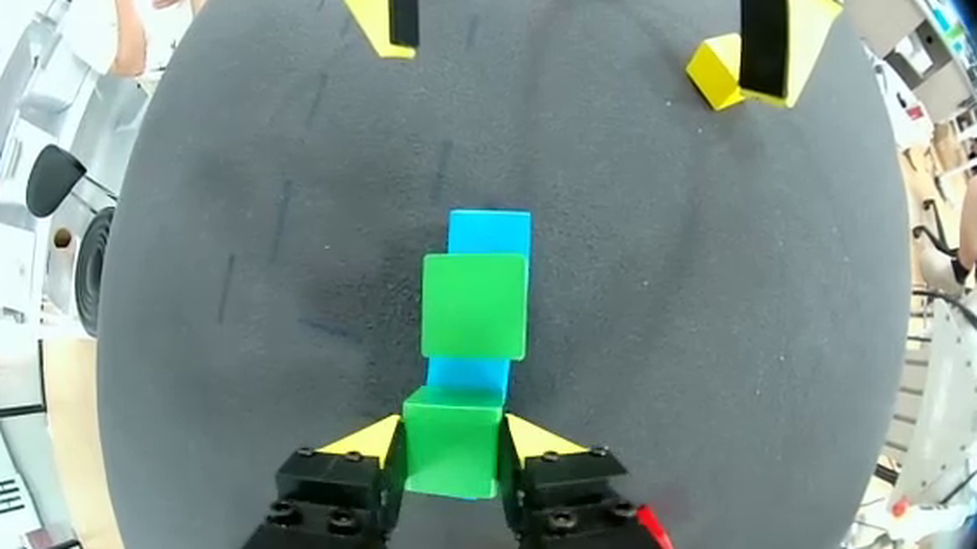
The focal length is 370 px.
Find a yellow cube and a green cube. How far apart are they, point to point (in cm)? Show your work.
Yellow cube: pixel (715, 65), depth ≈ 12.6 cm
Green cube: pixel (475, 292), depth ≈ 10.7 cm
Offset across the image ≈ 17.2 cm
Depth offset = 12.6 − 10.7 = 1.9 cm
Straight-line distance = √(offset across the image² + depth offset²) = √(17.2² + 1.9²) = 17.3 cm
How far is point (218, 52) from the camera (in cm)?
21.2
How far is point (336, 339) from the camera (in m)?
0.17
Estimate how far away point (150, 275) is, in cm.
20.3
